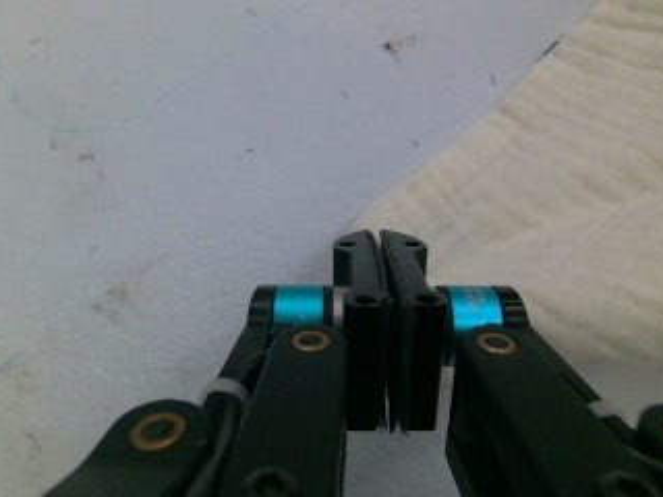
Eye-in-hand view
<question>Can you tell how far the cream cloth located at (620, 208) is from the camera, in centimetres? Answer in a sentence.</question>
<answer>The distance from the camera to the cream cloth located at (620, 208) comes out to 12 centimeters.</answer>
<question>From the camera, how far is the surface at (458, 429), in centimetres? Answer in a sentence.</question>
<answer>The surface at (458, 429) appears at a camera distance of 7 centimeters.</answer>
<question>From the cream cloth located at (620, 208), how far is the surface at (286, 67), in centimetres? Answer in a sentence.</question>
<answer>The real-world distance between the cream cloth located at (620, 208) and the surface at (286, 67) is approximately 12 centimeters.</answer>
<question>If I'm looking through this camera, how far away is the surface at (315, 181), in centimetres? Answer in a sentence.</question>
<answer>The estimated depth of the surface at (315, 181) from the camera is 14 centimeters.</answer>
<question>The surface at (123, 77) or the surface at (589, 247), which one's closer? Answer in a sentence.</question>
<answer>Checking the surface at (589, 247) against the surface at (123, 77), the one with less depth is the surface at (589, 247).</answer>
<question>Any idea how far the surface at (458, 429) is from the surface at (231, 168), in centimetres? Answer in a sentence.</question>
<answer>The distance separating the surface at (458, 429) and the surface at (231, 168) is roughly 11 centimeters.</answer>
